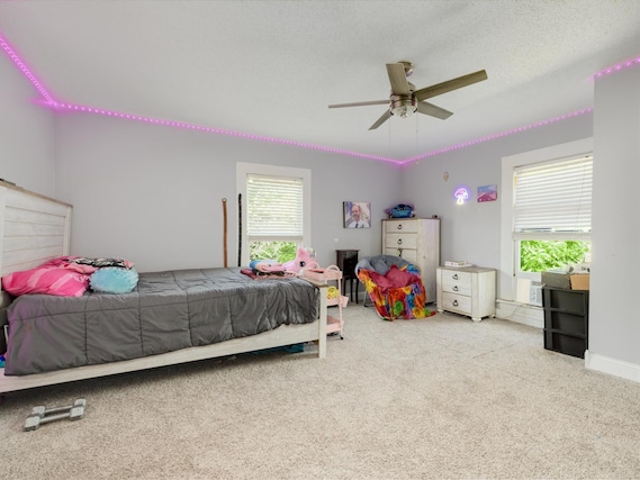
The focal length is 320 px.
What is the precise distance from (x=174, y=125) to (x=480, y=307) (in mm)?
4398

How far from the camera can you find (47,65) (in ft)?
8.65

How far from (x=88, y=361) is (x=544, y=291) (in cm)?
371

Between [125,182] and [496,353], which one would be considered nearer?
[496,353]

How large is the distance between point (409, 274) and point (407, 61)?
2731 mm

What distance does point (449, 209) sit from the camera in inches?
190

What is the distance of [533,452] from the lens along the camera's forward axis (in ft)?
5.05

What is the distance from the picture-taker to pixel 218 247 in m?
4.23

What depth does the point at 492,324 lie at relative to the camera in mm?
3850

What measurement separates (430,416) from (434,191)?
3849mm

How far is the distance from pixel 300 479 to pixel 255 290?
1.44 m

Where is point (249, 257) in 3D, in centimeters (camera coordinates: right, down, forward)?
(-97, 25, 446)

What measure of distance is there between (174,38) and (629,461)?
352 centimetres

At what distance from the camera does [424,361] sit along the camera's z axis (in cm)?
271

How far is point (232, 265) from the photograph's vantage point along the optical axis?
4.32 m

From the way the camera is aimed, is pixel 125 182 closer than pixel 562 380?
No

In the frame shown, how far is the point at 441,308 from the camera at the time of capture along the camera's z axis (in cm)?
444

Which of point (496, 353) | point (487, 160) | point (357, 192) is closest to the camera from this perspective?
point (496, 353)

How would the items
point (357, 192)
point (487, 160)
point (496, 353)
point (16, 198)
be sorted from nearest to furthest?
1. point (16, 198)
2. point (496, 353)
3. point (487, 160)
4. point (357, 192)

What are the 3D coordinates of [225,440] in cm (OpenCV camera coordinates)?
(-49, 105, 170)

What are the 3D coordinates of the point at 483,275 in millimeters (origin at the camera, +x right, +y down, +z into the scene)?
(2084, 458, 4004)

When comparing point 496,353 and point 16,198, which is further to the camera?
point 496,353

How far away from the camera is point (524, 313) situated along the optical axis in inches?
152
